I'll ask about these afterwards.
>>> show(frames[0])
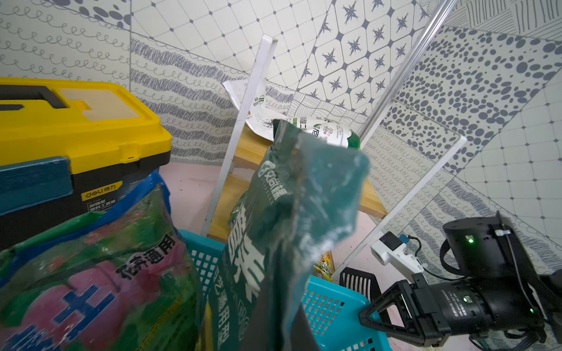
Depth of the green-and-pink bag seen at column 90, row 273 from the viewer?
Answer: 14.6 centimetres
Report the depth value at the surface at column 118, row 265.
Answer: 15.9 centimetres
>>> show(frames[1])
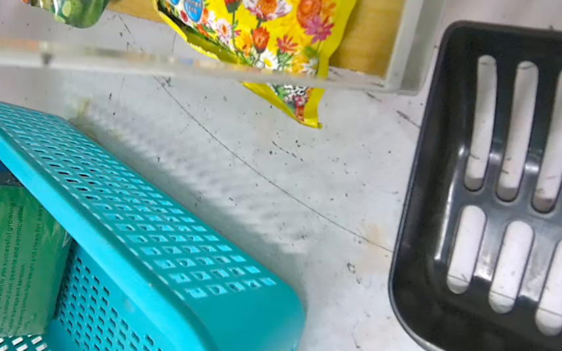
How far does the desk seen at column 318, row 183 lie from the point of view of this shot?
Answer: 23.1 centimetres
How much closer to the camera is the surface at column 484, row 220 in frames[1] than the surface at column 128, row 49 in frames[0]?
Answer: 21.9 centimetres
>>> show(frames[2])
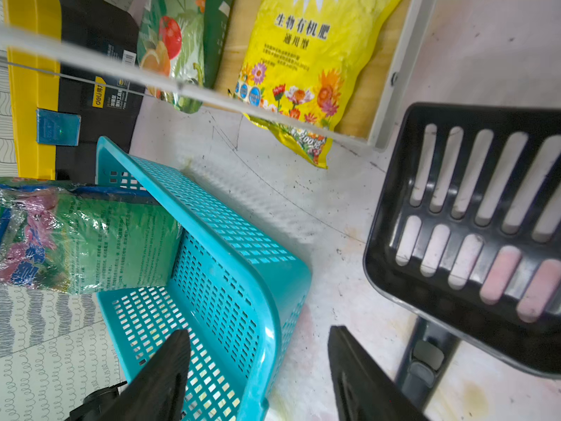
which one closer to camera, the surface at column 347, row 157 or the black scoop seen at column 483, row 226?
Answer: The black scoop seen at column 483, row 226
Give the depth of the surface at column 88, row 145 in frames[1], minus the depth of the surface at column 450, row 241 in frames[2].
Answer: 16.0 centimetres
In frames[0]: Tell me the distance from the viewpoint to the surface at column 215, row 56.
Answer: 47.1 centimetres
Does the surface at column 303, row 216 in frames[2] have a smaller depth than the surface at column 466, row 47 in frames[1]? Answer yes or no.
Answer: No
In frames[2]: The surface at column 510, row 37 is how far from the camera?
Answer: 14.1 centimetres
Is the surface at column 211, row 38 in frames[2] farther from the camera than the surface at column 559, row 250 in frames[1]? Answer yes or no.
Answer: Yes
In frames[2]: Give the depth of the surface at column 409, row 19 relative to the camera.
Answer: 14.0 centimetres
